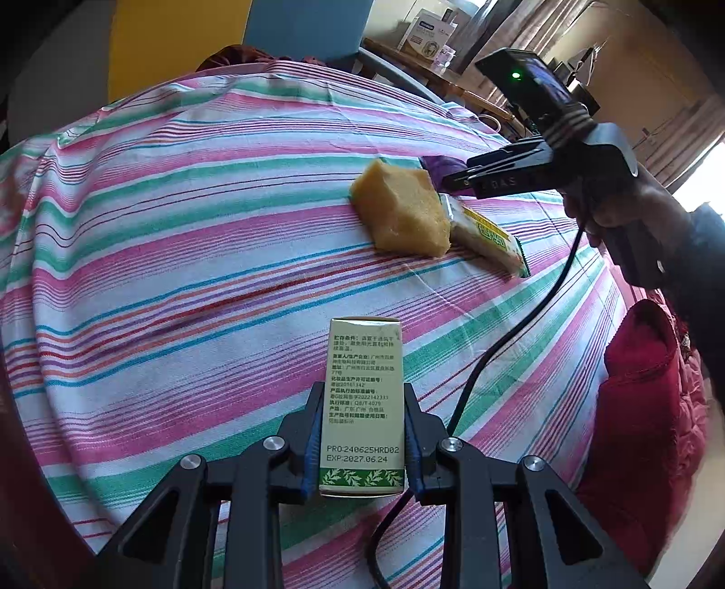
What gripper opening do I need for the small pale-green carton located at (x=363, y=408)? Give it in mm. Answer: Somewhere near 30 millimeters.
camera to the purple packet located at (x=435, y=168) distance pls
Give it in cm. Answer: About 25.0 centimeters from the camera.
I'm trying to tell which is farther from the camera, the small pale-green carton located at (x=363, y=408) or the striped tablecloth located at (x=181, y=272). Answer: The striped tablecloth is more distant.
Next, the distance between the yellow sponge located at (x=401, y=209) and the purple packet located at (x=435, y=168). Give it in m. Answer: Looks like 0.128 meters.
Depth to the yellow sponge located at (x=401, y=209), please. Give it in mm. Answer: About 168 millimeters from the camera.
